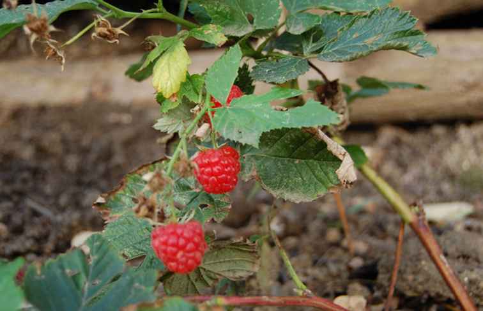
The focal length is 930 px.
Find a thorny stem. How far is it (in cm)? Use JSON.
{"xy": [287, 260], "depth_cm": 39.3}
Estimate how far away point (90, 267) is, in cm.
32.2
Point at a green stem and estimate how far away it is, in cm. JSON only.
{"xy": [184, 138], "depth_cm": 33.7}
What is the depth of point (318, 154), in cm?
38.0
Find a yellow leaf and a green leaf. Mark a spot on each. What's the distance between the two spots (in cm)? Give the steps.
Yellow leaf: at (171, 69), depth ≈ 35.9 cm
Green leaf: at (267, 117), depth ≈ 33.7 cm
Difference across the image ≈ 4.1 cm
Depth difference = 35.9 − 33.7 = 2.2 cm
Straight-line distance = √(difference across the image² + depth difference²) = √(4.1² + 2.2²) = 4.7 cm
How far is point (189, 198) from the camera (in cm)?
38.0
